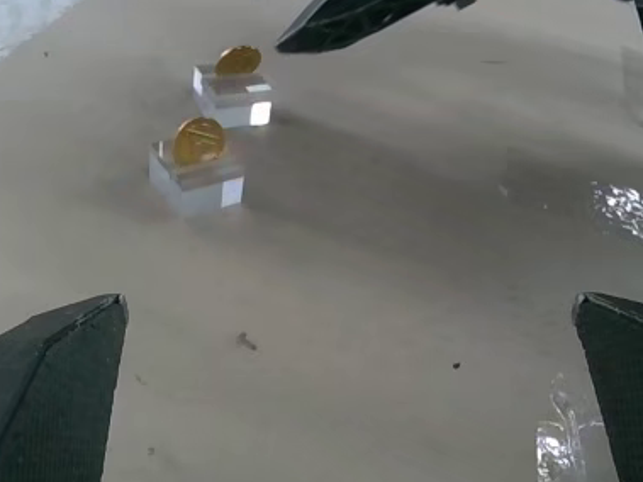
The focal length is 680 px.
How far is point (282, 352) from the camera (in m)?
0.221
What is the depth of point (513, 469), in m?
0.201
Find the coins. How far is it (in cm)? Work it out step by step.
Location: (201, 136)
Edge pixels: (173, 142), (224, 142)
Span in pixels = 224 - 173 = 51 px
True span ~ 2.0 cm
Distance = focal length * true span / span in pixels = 680 * 2.0 / 51 = 26.7 cm
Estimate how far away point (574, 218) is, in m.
0.302
